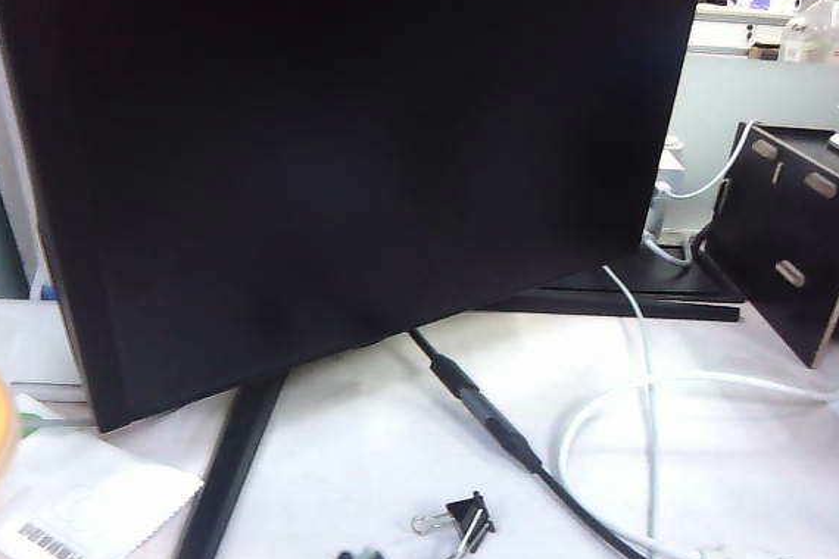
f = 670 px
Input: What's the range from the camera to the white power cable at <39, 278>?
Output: Approximately 0.36m
